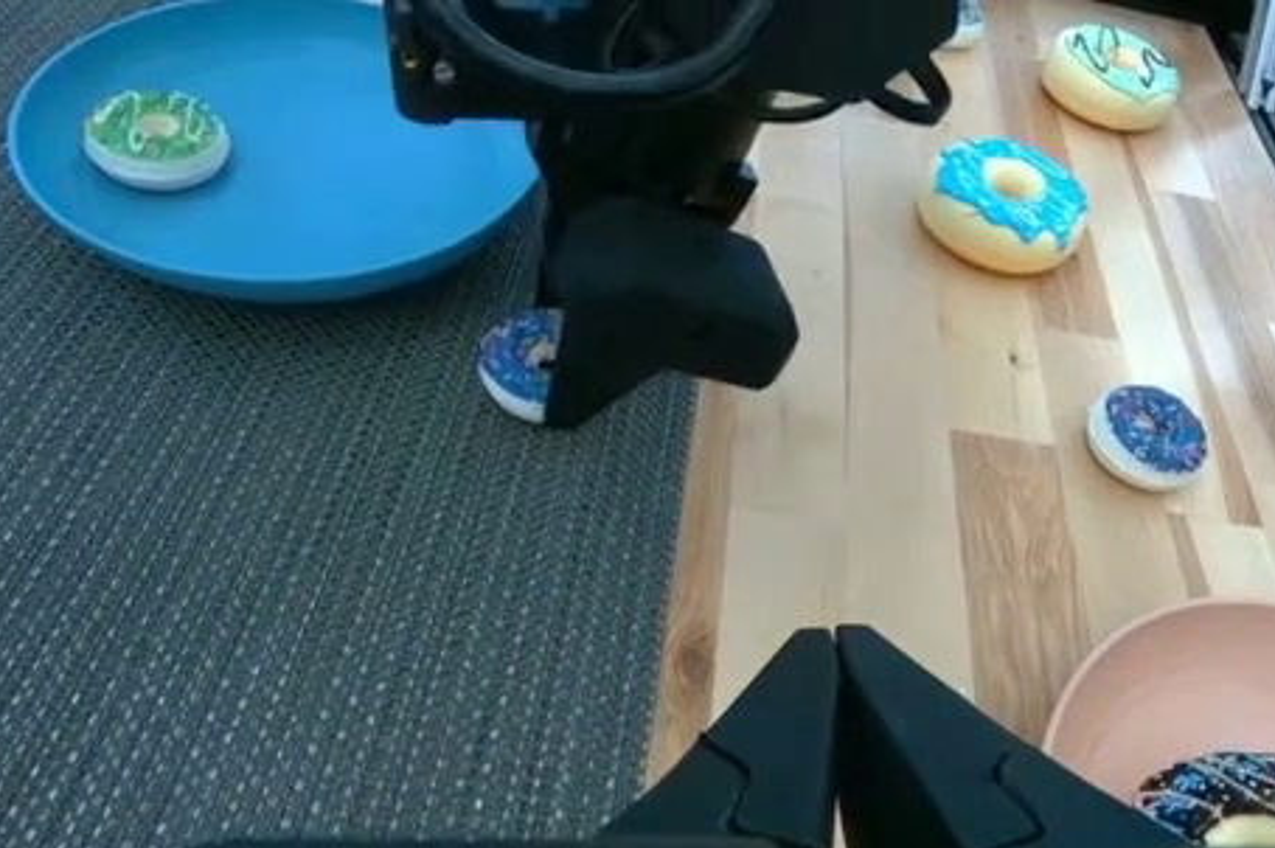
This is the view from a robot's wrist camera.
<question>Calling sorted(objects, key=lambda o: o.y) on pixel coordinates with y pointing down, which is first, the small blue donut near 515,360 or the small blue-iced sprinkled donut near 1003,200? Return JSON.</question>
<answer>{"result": "the small blue-iced sprinkled donut"}</answer>
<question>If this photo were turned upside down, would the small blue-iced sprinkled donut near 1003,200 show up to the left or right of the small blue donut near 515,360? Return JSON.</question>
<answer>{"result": "left"}</answer>
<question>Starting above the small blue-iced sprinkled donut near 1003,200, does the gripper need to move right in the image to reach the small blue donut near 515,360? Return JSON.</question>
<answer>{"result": "no"}</answer>
